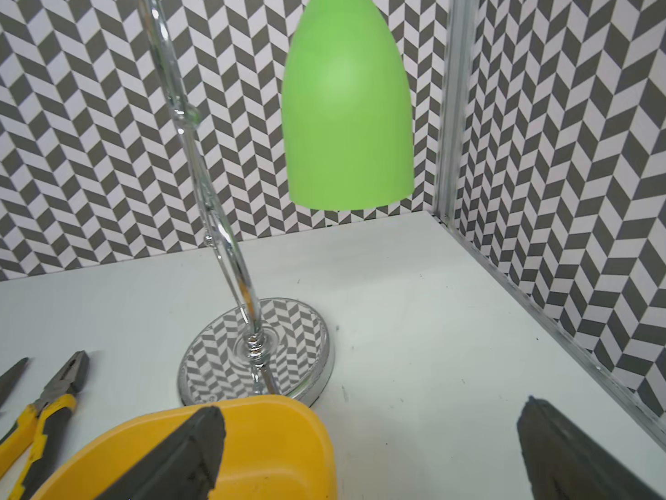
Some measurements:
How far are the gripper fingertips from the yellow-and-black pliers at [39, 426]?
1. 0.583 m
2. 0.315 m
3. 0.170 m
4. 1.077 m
2
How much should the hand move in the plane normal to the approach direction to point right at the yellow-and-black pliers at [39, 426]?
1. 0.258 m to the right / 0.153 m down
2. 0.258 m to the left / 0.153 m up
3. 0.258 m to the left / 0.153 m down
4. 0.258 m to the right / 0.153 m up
3
